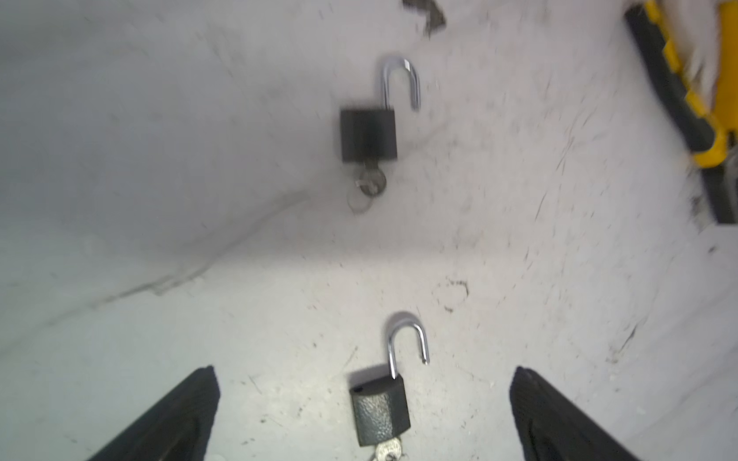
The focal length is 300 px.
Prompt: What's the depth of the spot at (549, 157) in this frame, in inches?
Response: 8.1

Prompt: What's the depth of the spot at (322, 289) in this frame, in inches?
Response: 6.9

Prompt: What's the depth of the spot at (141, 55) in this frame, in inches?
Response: 6.0

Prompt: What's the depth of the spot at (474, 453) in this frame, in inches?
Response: 7.8

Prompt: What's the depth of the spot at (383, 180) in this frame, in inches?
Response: 6.9

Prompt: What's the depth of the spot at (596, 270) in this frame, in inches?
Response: 8.5

